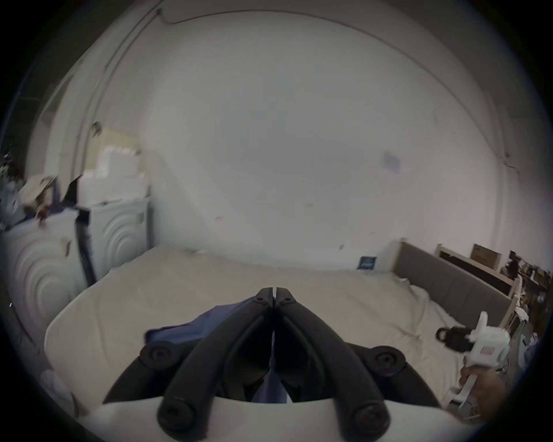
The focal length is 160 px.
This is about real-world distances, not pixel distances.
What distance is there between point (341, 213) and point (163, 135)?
159.3cm

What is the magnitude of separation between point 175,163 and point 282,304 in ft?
4.477

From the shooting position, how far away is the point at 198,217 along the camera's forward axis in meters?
1.154

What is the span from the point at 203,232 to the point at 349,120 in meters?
1.449

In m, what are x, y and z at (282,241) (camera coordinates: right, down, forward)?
(0.045, 0.148, 1.206)

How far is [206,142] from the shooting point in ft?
3.462

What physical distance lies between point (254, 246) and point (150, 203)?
97.5cm

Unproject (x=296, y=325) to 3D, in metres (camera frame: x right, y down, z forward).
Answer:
(0.010, 0.051, 0.069)

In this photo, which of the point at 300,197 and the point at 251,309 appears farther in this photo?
the point at 300,197

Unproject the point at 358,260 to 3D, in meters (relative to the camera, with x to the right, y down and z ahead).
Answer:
(0.703, 0.335, 1.268)

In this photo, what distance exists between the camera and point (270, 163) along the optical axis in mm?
1106

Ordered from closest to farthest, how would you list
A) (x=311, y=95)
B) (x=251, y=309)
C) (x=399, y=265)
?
(x=251, y=309), (x=311, y=95), (x=399, y=265)

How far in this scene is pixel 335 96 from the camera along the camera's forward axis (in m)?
1.010

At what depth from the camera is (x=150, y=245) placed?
1.172m

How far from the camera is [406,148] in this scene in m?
1.098

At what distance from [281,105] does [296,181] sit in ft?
1.994

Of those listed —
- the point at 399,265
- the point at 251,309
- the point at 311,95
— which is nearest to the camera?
the point at 251,309

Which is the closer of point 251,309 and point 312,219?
point 251,309

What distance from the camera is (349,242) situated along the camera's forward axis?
1235 mm

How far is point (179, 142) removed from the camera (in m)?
1.042

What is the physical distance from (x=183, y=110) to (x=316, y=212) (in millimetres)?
1366

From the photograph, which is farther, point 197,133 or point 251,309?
point 197,133

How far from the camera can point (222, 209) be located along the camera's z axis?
1150mm
